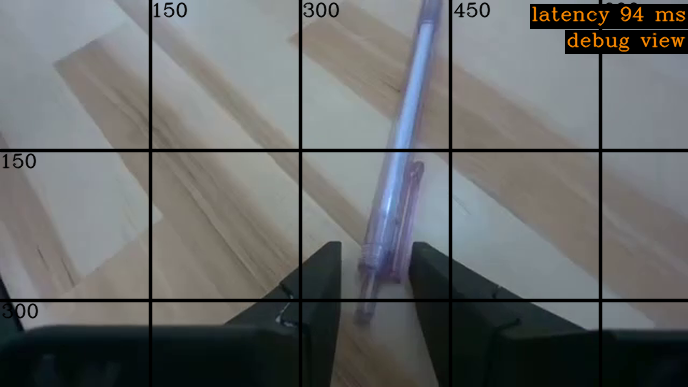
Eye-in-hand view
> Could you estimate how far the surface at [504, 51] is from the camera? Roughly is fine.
14 cm
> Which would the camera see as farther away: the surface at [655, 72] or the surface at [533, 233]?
the surface at [655, 72]
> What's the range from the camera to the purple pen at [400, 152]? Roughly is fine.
12 cm
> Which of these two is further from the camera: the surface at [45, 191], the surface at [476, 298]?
the surface at [45, 191]
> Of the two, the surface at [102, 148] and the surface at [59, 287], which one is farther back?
the surface at [102, 148]
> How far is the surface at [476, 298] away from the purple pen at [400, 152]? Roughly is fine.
6 cm
